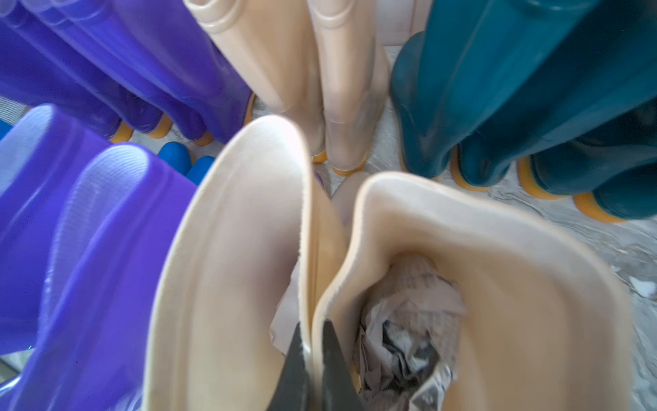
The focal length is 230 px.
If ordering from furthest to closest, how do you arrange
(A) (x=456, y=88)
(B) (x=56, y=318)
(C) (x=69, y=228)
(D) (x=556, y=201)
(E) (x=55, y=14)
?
(D) (x=556, y=201) > (E) (x=55, y=14) > (A) (x=456, y=88) > (C) (x=69, y=228) > (B) (x=56, y=318)

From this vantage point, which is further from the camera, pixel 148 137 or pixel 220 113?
pixel 148 137

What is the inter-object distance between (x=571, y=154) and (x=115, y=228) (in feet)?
1.255

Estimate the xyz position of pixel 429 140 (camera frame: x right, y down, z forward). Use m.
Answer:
(0.129, -0.065, 0.259)

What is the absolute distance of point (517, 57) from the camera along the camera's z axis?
13.7 cm

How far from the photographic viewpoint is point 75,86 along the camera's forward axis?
42.7 cm

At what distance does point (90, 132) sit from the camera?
17.0 centimetres

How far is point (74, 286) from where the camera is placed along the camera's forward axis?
0.108m

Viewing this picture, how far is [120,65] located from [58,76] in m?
0.250

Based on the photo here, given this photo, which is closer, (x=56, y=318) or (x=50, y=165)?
(x=56, y=318)

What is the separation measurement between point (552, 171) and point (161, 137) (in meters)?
0.680

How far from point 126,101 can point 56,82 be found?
0.105 meters

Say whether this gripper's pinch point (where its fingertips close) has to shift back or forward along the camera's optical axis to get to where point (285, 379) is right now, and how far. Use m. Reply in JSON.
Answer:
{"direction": "back", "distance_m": 0.028}

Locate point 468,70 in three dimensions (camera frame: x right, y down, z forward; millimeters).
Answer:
(112, -90, 167)

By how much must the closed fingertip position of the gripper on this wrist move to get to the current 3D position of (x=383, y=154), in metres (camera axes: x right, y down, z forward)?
(0.109, -0.124, 0.276)

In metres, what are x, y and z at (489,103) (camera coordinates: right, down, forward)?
(0.133, -0.070, 0.175)

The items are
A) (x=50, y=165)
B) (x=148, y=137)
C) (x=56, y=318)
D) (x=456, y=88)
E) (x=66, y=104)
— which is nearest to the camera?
(x=56, y=318)

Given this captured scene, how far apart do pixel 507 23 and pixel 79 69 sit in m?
0.527

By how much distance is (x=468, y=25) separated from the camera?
0.554 ft

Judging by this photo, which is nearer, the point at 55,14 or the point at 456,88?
the point at 456,88

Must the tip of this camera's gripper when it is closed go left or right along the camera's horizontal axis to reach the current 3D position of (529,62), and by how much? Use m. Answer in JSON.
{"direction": "right", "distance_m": 0.128}

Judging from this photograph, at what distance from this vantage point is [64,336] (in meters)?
0.111

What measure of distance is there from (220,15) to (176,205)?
4.68 inches

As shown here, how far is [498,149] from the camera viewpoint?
0.238 metres

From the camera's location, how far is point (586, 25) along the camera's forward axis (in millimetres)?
124

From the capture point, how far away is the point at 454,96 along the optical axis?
193 millimetres

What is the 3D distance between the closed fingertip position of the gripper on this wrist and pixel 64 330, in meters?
0.122
